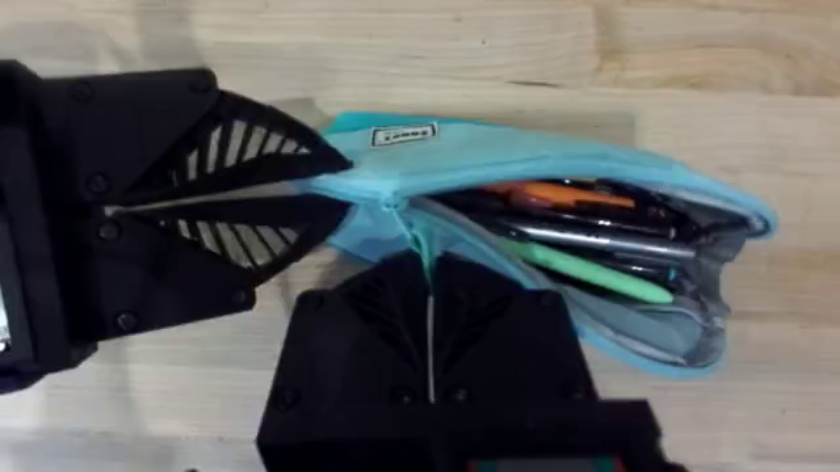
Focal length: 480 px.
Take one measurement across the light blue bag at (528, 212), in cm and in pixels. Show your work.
Physical span ≈ 21.9 cm
Edge pixels: (326, 133), (718, 288)
Span in pixels = √((718 − 326)² + (288 − 133)²) = 422 px
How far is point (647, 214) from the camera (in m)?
0.255
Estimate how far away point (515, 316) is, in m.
0.127
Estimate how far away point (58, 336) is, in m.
0.138
